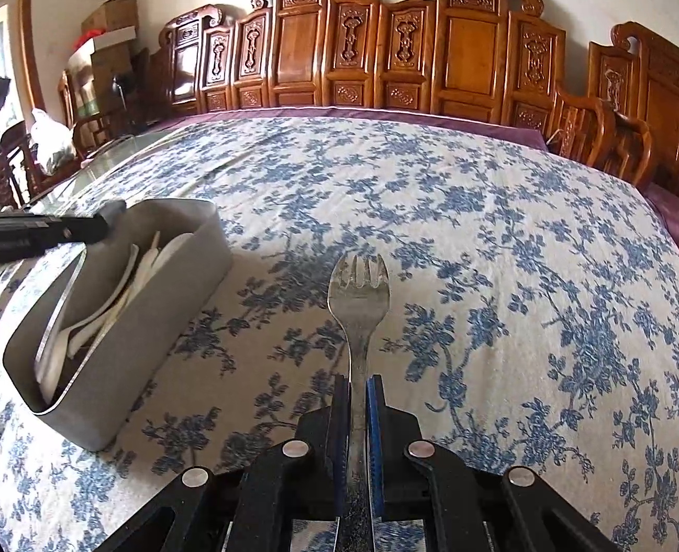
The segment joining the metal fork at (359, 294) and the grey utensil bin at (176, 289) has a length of 131 mm.
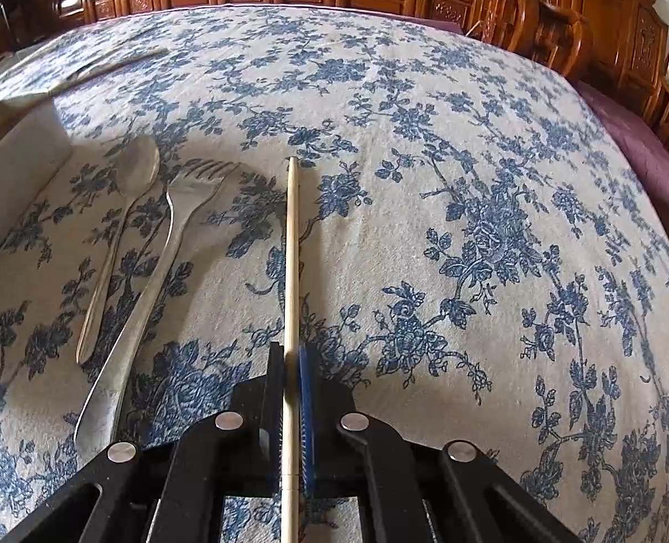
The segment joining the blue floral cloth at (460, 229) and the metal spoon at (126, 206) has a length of 187 mm.
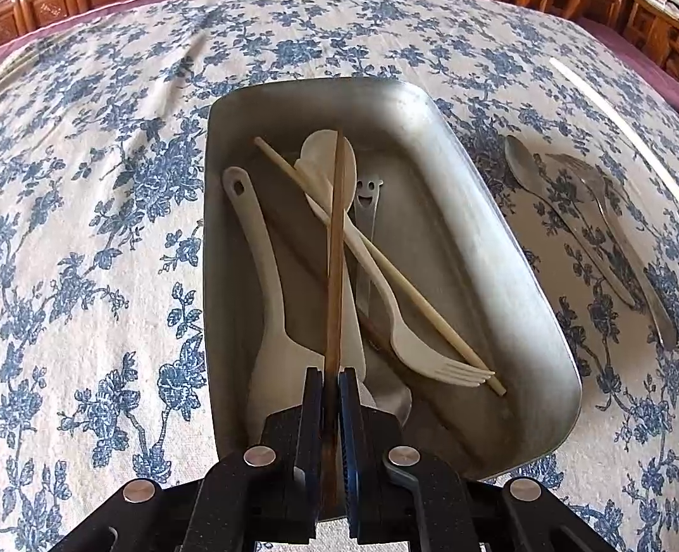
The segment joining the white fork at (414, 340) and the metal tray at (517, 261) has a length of 53 mm.
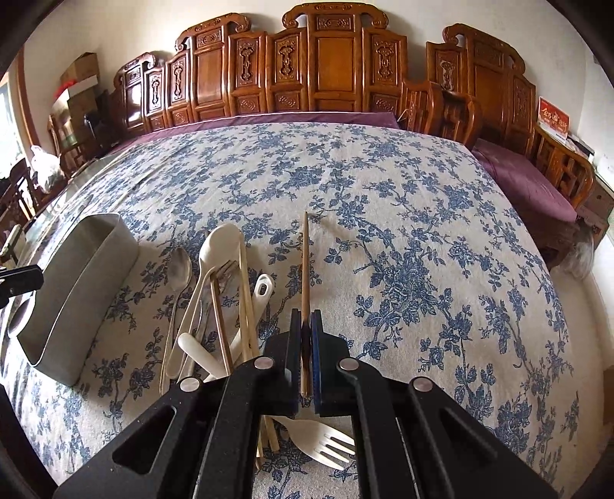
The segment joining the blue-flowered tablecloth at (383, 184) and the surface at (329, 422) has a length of 293 mm.
